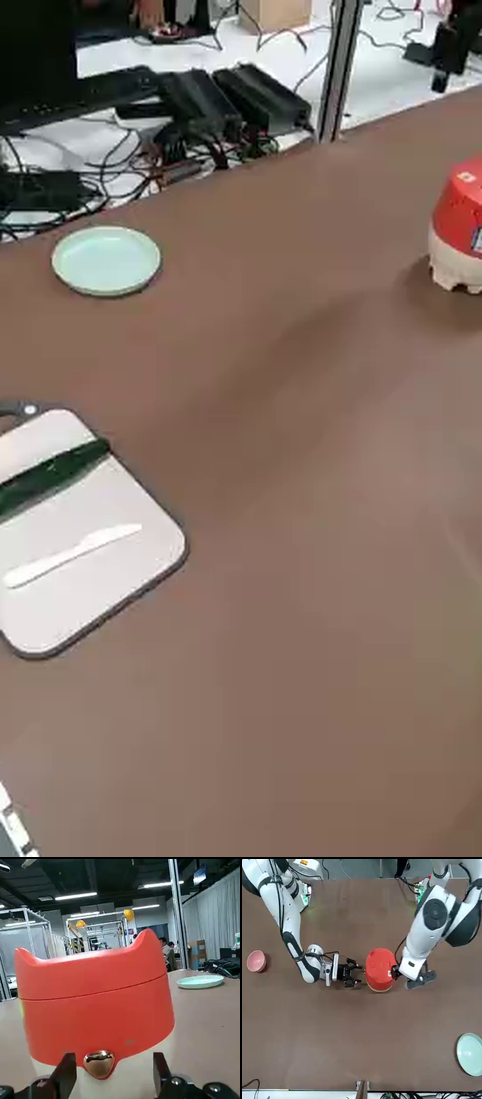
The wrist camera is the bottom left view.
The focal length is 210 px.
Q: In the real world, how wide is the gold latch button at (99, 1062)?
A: About 0.027 m.
